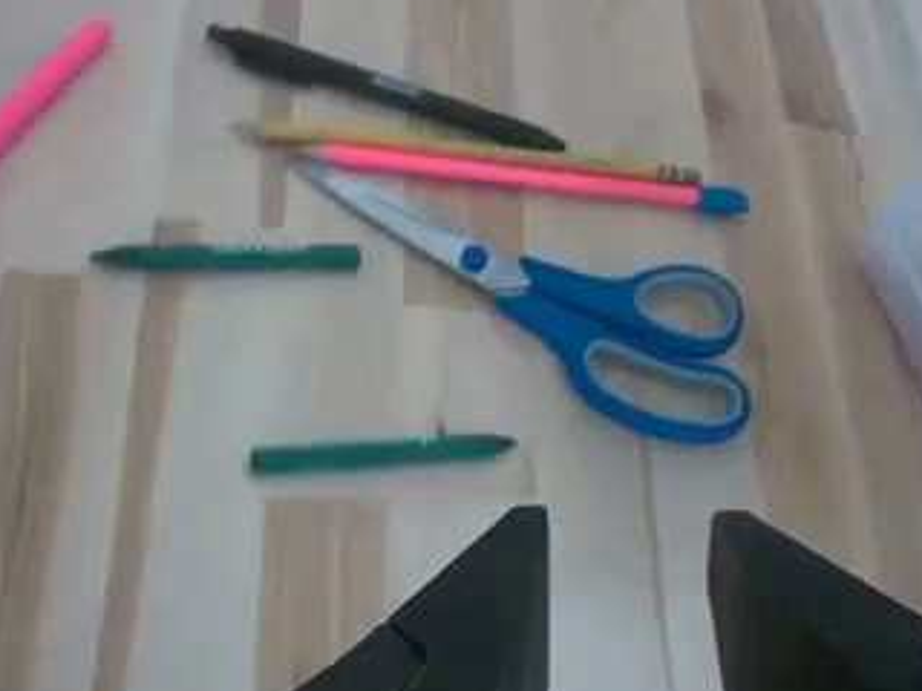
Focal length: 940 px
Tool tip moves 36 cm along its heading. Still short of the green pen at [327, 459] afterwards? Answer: no
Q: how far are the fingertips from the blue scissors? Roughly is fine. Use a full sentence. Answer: Measured from the fingertips, the blue scissors are 25 cm away.
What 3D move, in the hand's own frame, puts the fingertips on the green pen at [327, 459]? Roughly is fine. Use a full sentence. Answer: In the end effector's frame, the offset from the fingertips to the green pen at [327, 459] is 8 cm left, 7 cm down and 18 cm forward.
